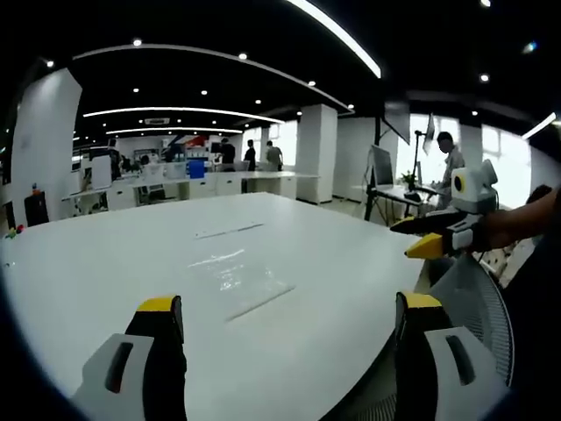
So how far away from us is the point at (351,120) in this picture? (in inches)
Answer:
Around 185.6 inches
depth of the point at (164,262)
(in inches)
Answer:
Around 15.7 inches
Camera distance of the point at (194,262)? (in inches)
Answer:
Around 16.7 inches
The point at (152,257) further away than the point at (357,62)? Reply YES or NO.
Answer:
NO
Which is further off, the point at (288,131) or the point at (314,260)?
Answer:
The point at (288,131)
